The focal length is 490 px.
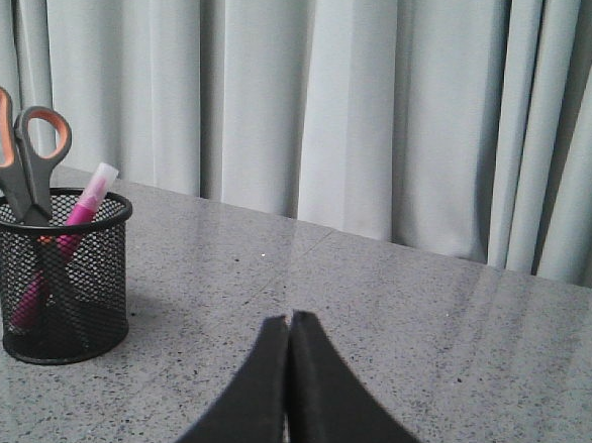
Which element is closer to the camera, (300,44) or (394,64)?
(394,64)

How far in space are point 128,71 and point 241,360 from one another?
56.1cm

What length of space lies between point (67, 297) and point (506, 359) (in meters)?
0.323

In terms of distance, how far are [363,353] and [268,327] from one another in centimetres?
28.7

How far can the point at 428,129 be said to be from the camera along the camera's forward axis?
609mm

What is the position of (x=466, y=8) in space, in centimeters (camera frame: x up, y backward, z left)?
(23.9, -55.8, -19.1)

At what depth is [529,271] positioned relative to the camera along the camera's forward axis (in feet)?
1.950

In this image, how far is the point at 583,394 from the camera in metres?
0.353

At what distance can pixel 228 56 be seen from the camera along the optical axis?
2.094ft

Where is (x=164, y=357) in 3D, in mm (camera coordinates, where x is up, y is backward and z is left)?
(-94, -344, 91)

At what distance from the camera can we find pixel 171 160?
722mm

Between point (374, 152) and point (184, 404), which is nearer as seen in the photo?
point (184, 404)

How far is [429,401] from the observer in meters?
0.329

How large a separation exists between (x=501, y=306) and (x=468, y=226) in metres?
0.163

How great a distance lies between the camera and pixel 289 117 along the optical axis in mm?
664

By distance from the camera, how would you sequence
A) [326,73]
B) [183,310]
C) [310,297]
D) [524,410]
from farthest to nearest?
1. [326,73]
2. [310,297]
3. [183,310]
4. [524,410]

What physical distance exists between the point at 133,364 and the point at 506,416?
245 millimetres

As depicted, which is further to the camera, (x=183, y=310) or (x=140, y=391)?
(x=183, y=310)

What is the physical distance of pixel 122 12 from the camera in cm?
73.2

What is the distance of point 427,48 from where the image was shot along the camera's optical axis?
589mm

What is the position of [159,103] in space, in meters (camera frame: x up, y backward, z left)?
(0.166, -0.696, 0.193)

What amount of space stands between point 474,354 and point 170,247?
316mm

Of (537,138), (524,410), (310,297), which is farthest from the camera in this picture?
(537,138)
